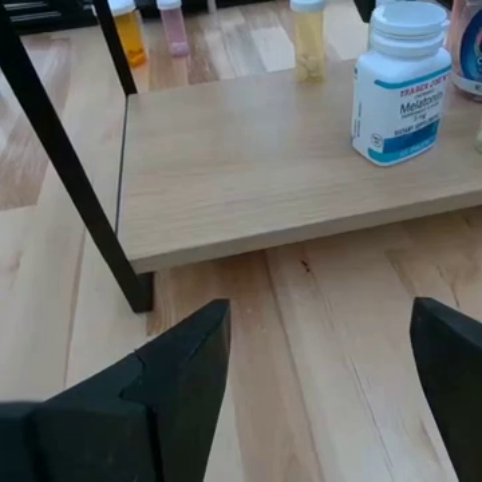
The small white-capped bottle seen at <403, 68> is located 6.9 inches from the end effector's fingertips.
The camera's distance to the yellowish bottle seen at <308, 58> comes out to 13.9 inches.
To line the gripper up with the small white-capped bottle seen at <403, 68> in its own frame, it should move 2.0 inches right and 2.4 inches up.
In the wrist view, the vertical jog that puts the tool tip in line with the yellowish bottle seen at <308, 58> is 2.8 inches up.
